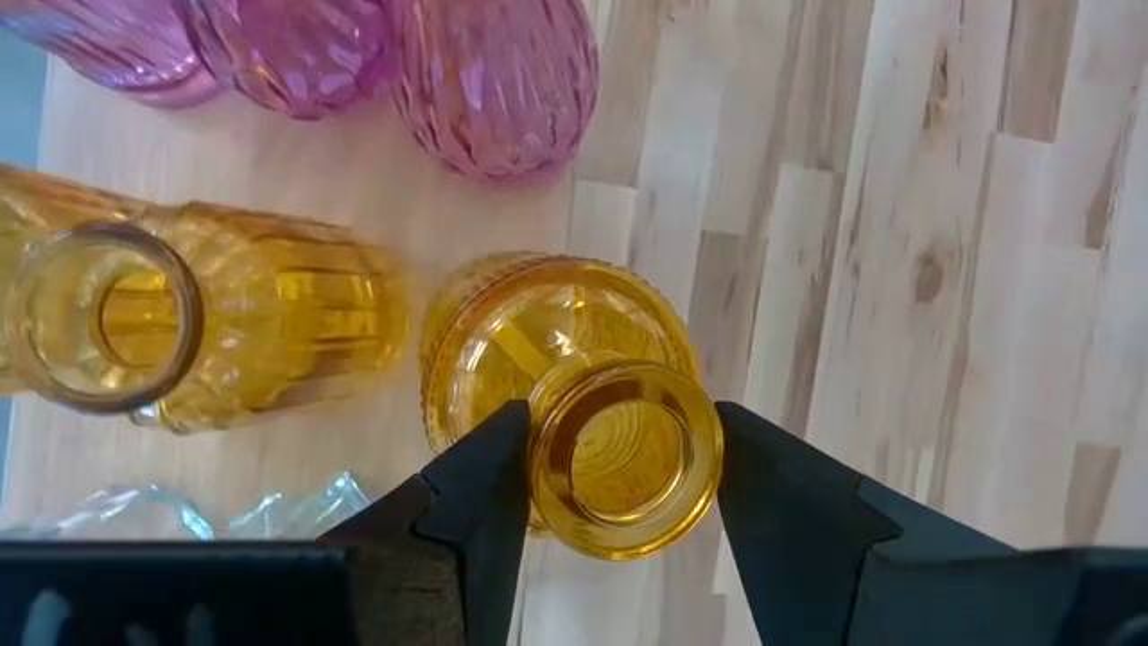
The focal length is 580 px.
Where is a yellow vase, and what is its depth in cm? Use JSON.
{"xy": [201, 314], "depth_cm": 12.2}
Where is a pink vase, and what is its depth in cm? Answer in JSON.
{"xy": [495, 90], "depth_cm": 16.7}
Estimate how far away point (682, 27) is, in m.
0.364
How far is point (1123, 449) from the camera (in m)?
0.383
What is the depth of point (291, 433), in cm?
21.8
